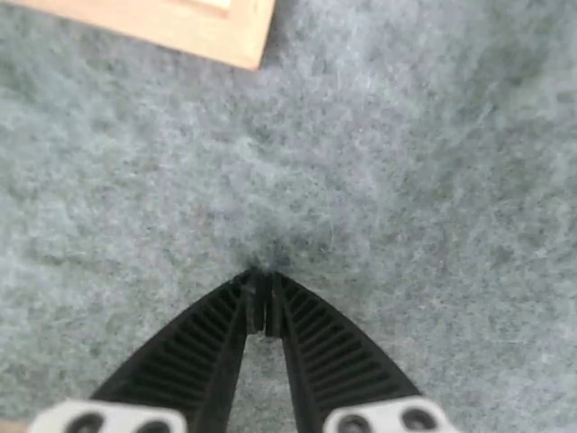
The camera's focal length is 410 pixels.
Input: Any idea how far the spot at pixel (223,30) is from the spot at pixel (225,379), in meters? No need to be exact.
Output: Around 0.08 m, point to point.
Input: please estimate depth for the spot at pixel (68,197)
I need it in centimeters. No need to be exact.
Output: It's roughly 11 cm from the lens.
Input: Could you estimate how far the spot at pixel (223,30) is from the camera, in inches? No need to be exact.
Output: 4 in, roughly.
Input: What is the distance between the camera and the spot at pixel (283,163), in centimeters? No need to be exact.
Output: Somewhere near 11 cm.
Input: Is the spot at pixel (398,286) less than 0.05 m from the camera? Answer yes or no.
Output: no
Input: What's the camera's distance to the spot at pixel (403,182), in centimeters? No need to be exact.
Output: About 11 cm.
